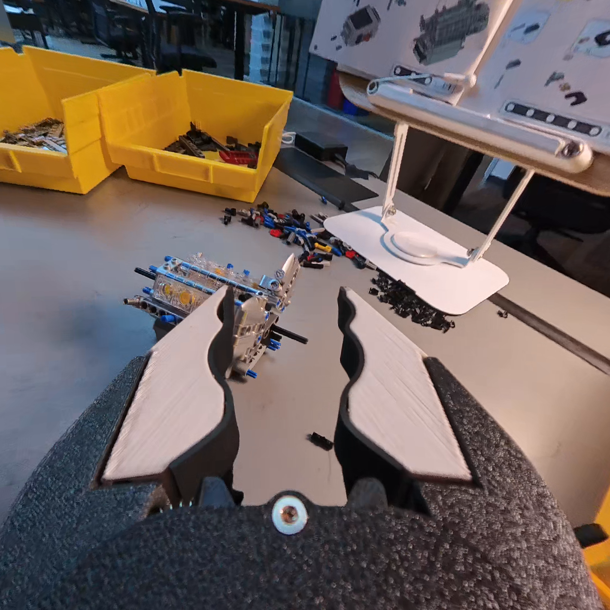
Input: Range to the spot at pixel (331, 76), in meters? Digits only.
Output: 4.787
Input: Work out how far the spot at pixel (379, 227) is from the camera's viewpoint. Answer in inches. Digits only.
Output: 18.2
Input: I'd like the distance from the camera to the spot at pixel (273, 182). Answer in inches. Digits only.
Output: 20.8
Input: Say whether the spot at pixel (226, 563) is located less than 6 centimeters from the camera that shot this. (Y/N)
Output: Y
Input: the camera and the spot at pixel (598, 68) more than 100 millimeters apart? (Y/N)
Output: Y
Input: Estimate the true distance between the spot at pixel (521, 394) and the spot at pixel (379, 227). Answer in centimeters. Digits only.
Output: 28.2
